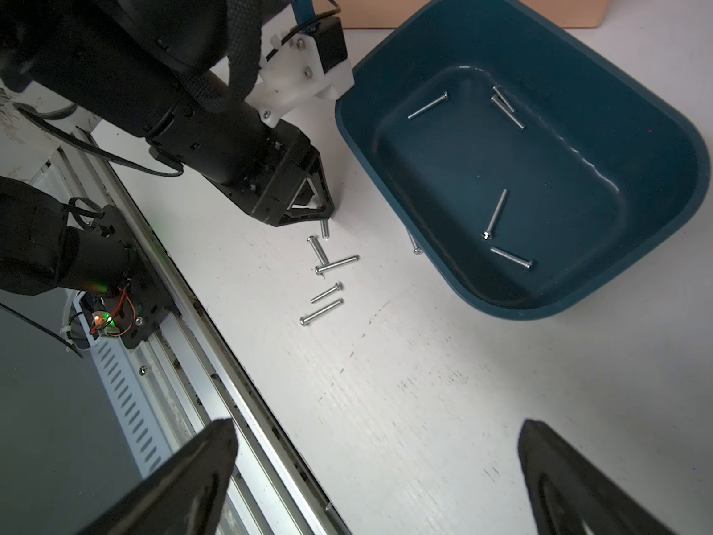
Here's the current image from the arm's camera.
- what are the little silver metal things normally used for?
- fastening parts together
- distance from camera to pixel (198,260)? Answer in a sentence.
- It's 361 mm away.
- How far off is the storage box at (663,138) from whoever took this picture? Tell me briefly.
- Around 179 mm.
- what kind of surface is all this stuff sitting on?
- a scuffed white tabletop
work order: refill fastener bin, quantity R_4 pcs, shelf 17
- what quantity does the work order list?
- R_4 pcs
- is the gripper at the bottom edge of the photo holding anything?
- no, it looks empty
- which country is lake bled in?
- lake bled is in slovenia.
